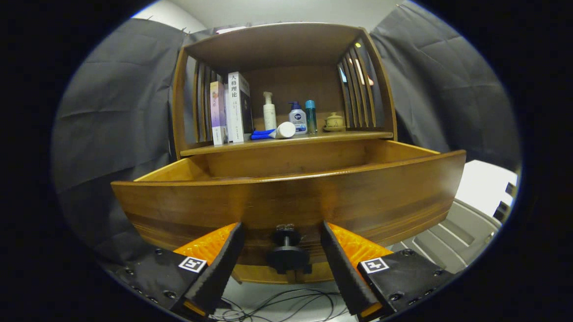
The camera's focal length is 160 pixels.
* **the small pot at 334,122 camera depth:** 55.3 cm
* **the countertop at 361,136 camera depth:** 32.8 cm
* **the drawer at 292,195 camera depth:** 13.5 cm
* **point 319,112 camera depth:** 64.5 cm
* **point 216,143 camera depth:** 47.7 cm
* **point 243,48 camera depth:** 40.5 cm
